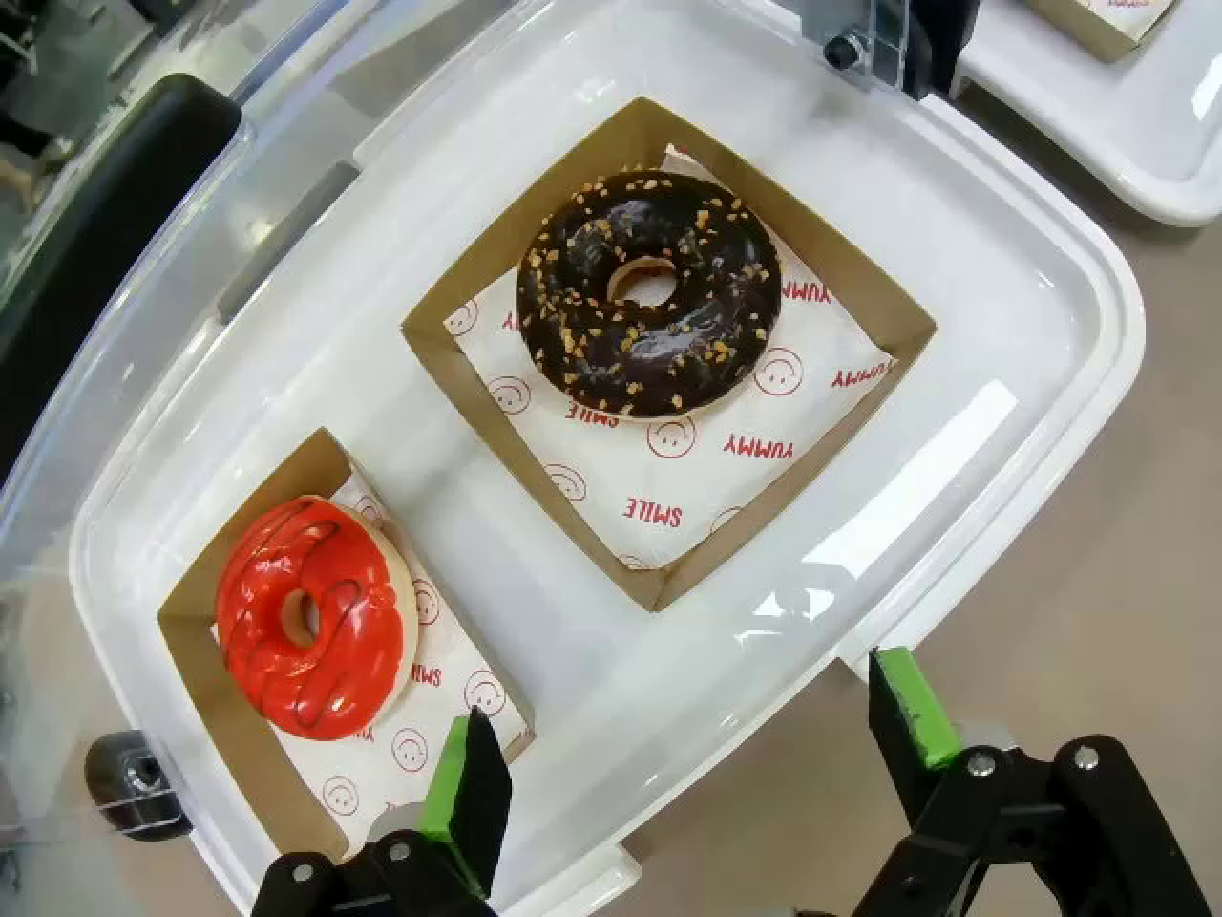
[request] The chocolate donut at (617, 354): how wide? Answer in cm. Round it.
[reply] 9 cm
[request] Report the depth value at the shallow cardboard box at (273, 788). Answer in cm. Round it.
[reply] 23 cm
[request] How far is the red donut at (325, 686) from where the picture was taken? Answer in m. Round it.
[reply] 0.23 m
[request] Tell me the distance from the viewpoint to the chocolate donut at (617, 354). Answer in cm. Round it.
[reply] 23 cm
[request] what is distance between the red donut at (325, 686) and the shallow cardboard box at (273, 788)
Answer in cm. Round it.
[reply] 6 cm
